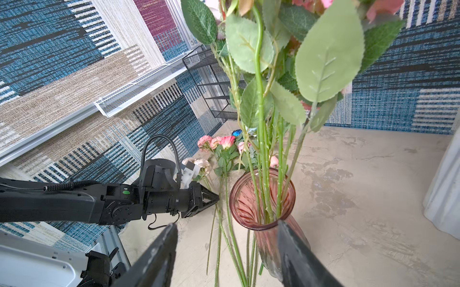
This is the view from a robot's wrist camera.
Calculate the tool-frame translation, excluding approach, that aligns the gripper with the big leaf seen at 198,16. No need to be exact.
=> left 3 cm and up 12 cm
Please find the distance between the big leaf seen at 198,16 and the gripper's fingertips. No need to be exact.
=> 19 cm
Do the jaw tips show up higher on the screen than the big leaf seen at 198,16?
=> no
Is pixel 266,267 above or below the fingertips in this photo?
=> below
